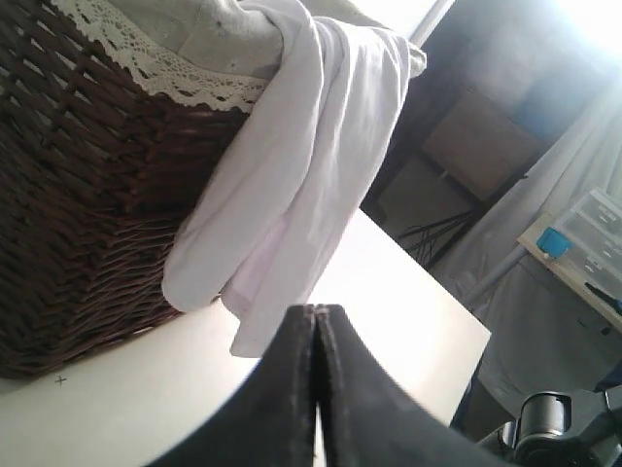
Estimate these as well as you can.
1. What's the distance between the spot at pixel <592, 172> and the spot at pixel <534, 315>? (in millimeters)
678 mm.
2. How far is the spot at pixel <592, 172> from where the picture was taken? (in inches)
83.2 in.
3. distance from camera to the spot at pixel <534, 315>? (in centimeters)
216.0 cm.
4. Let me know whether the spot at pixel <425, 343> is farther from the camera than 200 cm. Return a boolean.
False
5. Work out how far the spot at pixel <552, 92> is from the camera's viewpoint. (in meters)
2.354 m.
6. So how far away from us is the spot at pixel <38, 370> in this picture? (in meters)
0.401 m.
